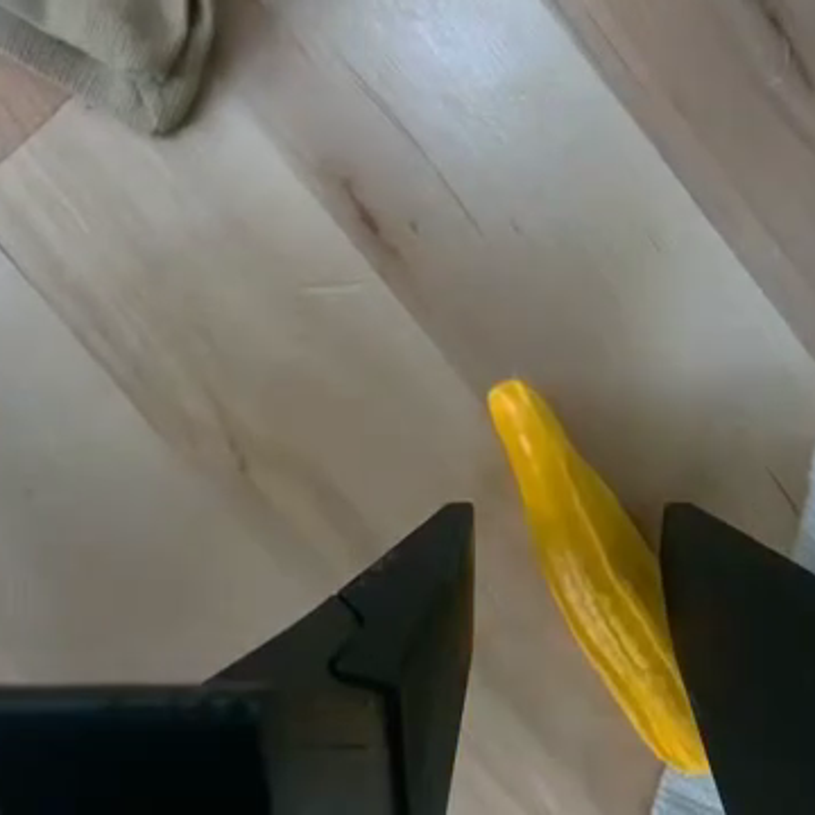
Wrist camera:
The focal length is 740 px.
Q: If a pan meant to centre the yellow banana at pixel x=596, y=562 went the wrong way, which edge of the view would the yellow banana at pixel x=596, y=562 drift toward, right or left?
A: right
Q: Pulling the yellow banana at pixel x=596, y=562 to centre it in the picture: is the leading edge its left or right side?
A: left
